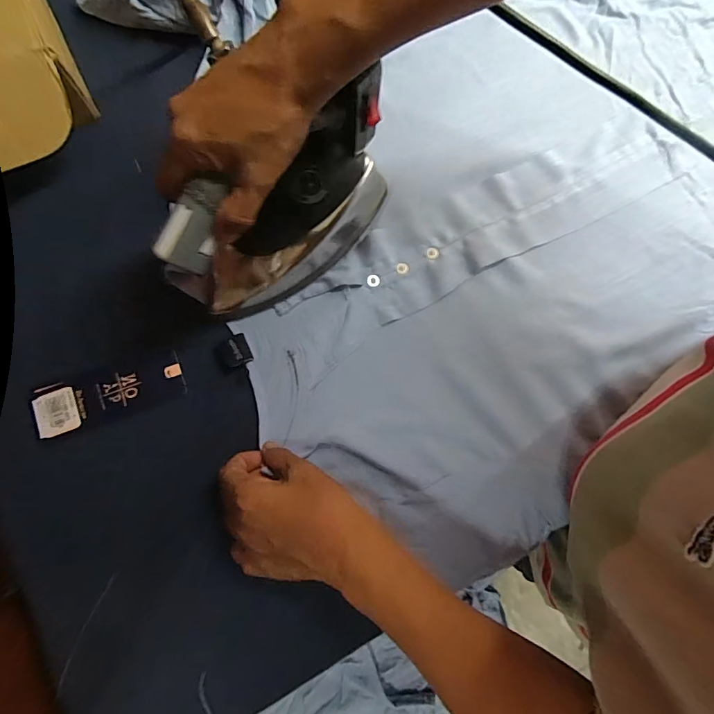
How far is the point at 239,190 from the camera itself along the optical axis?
0.835 feet

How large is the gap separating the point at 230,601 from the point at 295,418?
149mm

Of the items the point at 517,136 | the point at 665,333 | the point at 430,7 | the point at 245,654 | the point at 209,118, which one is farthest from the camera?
the point at 517,136

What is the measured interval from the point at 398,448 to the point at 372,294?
131 millimetres

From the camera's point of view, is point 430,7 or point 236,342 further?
point 236,342

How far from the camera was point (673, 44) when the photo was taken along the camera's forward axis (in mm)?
428

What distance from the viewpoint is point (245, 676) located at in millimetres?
317

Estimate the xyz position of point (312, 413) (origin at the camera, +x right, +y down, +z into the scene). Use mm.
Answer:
(-36, 46, 350)

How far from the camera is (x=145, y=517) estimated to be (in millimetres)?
345

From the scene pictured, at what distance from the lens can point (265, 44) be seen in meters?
0.226

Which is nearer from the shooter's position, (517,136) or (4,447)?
(4,447)

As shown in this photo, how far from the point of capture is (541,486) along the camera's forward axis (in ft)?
1.103

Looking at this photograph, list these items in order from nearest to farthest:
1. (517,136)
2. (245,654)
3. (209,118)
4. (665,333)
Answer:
(209,118)
(245,654)
(665,333)
(517,136)

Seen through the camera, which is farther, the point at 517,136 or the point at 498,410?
the point at 517,136

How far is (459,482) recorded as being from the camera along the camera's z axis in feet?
1.098

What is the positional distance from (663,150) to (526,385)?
0.263m

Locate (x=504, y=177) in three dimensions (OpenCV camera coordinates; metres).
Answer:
(0.136, -0.165, 0.397)

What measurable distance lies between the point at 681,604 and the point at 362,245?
0.311 m

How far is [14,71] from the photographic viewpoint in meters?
0.344

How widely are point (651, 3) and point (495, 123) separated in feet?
0.677

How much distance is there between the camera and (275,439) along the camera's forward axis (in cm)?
34.5

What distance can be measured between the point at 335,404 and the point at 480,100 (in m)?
0.325

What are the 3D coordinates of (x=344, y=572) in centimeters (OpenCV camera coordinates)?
(-0.8, 13.4, 26.8)
